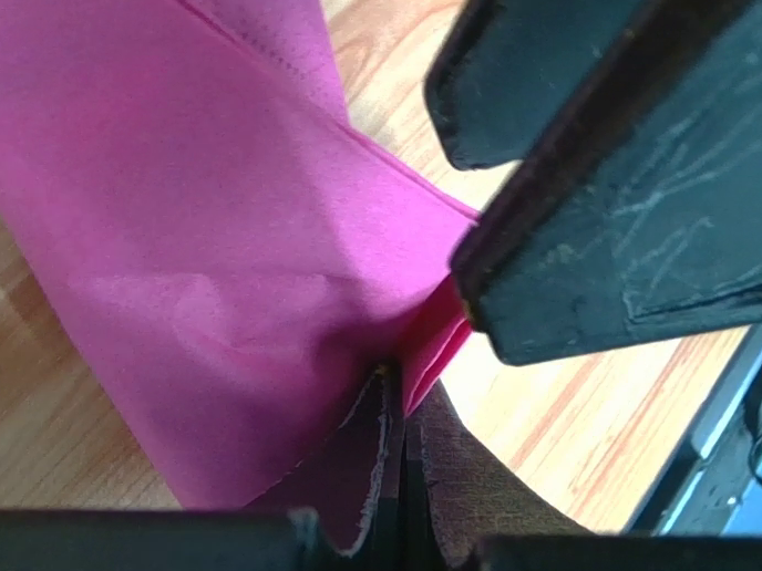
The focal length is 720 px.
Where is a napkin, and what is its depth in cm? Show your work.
Position in the image: (237, 242)
Endpoints: (3, 218), (326, 34)
Apparent span = sqrt((326 - 3)^2 + (218 - 34)^2) = 372 px
Physical span ≈ 5.0 cm
Depth = focal length * physical span / apparent span = 720 * 5.0 / 372 = 9.7 cm
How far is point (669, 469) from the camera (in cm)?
35.6
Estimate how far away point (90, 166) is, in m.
0.085
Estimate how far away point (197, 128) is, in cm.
8.9
